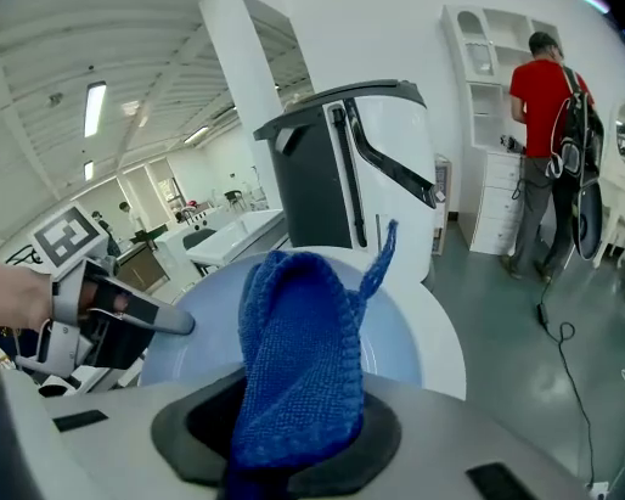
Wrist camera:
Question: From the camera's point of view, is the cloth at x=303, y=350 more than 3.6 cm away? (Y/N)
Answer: Y

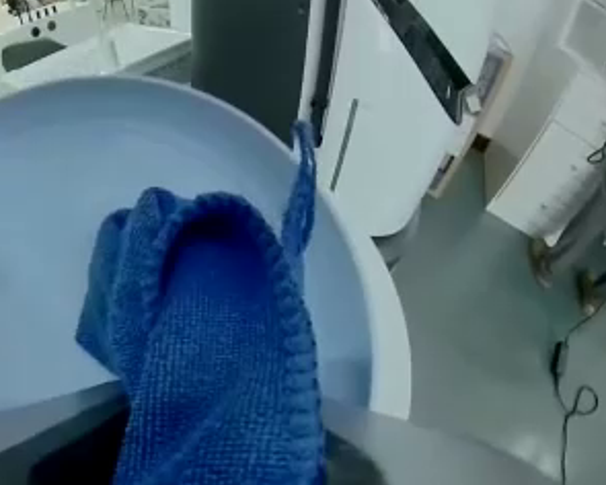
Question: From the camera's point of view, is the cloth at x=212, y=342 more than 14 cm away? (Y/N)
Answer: N

